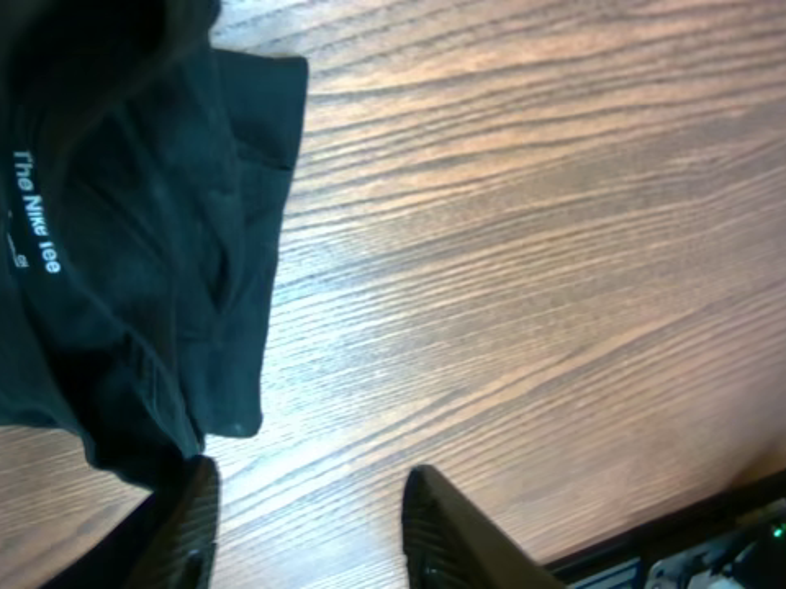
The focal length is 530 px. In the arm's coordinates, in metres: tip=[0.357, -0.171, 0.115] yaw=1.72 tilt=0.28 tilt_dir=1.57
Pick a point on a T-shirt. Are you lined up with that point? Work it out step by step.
T-shirt: at (45, 152)
Spot straight below the gripper: (229, 248)
Gap right in the image ≈ -0.052 m
Gap up in the image ≈ 0.037 m
Image right, in the arm's axes = (cos(yaw), sin(yaw)) = (cos(1.72), sin(1.72)) = (-0.149, 0.989)
Image up, in the arm's axes = (-sin(yaw), cos(yaw)) = (-0.989, -0.149)
Move = gap right · image right + gap up · image up = -0.052 · (-0.149, 0.989) + 0.037 · (-0.989, -0.149) = (-0.029, -0.057) m
Goal = tip + move = (0.357, -0.171) + (-0.029, -0.057) = (0.328, -0.228) m
Length of the move = √((-0.029)² + (-0.057)²) = 0.064 m
Lined up (within 0.02 m)? 0.064 ≥ 0.02, so no
